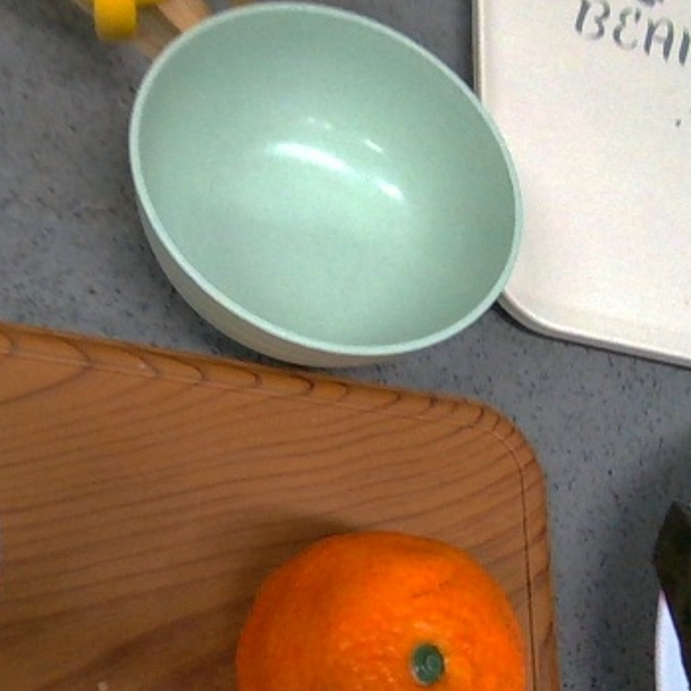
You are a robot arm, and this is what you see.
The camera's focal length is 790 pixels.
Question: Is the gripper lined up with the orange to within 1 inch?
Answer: no

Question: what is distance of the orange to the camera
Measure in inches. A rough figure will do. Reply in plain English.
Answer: The camera is 7 inches from the orange.

